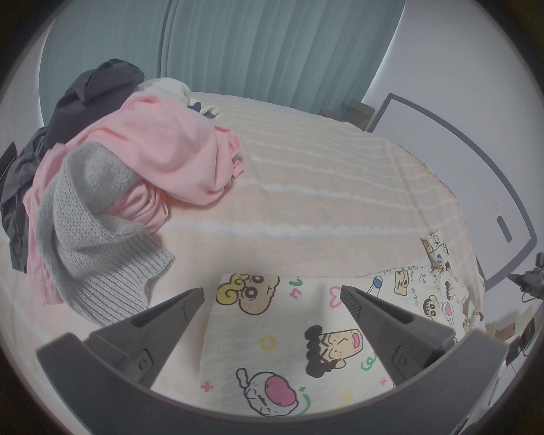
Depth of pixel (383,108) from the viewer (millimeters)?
874 millimeters.
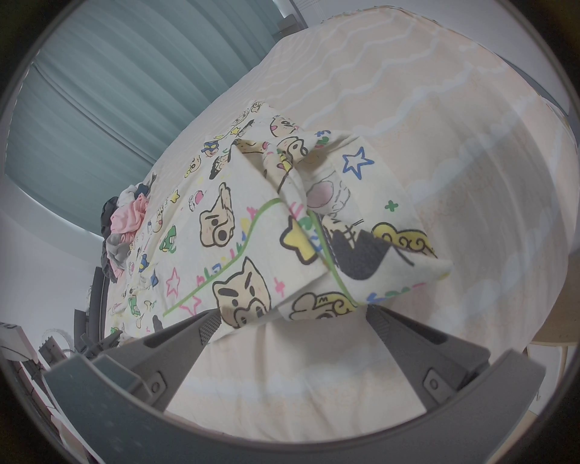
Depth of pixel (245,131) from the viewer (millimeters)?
233 millimeters.
